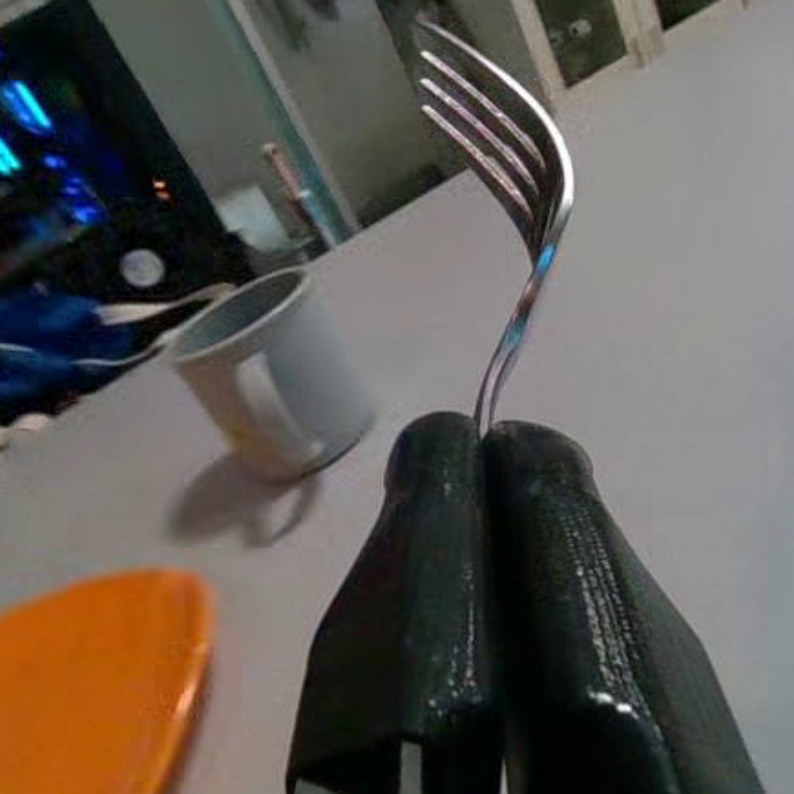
Question: If this photo were printed as a transparency, would the mug appear on the left or right when viewed face-down?
Answer: Right

Question: Moving sideways, through which edge could the mug leave the frame after the shorter trip: left or right?
Answer: Left

